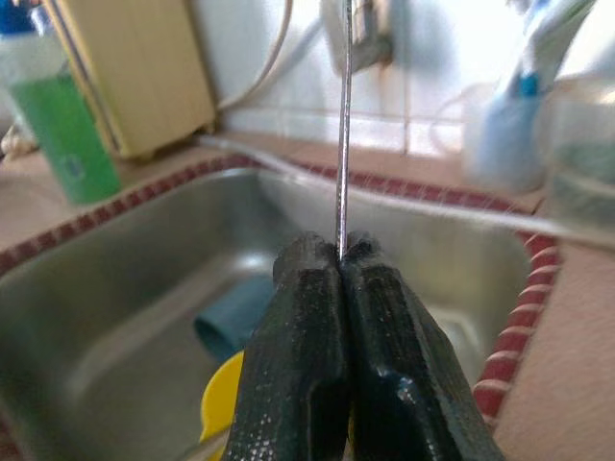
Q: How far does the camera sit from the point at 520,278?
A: 25.6 centimeters.
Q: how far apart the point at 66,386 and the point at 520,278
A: 43.1 centimeters.
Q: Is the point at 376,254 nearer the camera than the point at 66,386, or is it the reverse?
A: The point at 376,254.
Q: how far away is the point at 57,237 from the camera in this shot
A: 39.2 centimeters.
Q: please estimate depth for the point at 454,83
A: 36.0 centimeters.
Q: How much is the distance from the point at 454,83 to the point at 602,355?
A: 26.6 centimeters.
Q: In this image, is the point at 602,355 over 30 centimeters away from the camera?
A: No.
